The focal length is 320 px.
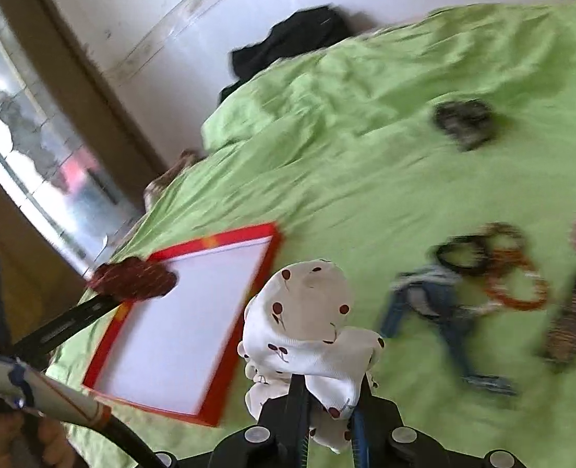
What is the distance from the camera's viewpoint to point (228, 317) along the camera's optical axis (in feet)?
1.17

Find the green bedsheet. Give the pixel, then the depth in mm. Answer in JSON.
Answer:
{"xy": [539, 451], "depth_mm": 116}

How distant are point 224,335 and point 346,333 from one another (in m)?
0.25

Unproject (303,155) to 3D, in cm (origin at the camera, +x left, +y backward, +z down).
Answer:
(-2.8, -62.8, -15.7)

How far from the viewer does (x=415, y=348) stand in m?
0.23

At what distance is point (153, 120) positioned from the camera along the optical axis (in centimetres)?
130.1

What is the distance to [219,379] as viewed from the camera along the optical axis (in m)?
0.28

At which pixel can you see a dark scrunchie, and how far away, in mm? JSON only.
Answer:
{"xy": [466, 121], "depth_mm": 389}

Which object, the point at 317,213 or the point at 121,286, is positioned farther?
the point at 317,213

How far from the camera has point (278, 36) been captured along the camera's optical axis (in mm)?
740

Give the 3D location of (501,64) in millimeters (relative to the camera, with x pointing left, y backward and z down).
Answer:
(-343, -402, -312)

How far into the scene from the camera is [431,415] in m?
0.18

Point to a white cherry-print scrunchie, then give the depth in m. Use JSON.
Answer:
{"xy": [304, 325], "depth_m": 0.116}

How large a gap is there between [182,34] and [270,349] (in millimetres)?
1211

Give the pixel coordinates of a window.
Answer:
[17, 138]

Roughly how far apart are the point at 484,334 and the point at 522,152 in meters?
0.28

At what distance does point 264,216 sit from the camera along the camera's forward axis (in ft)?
1.68

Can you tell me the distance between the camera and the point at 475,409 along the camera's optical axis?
6.46 inches

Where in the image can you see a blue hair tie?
(434, 304)

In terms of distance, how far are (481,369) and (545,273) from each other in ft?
0.36

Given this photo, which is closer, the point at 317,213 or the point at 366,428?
the point at 366,428

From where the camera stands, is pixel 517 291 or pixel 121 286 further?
pixel 121 286
